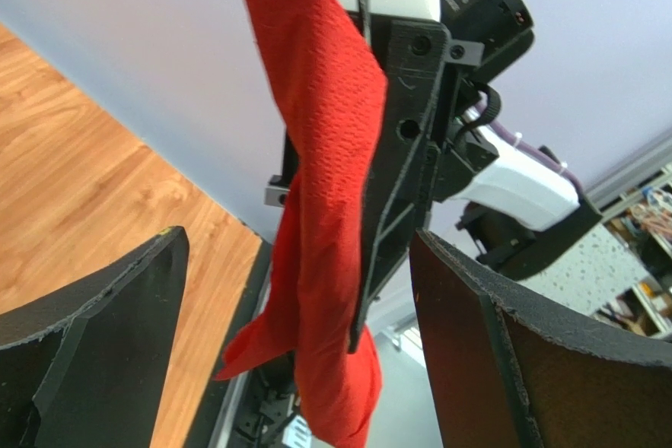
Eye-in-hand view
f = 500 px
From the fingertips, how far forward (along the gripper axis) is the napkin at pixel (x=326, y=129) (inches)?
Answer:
0.6 in.
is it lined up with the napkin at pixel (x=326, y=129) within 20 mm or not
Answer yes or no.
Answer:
No.
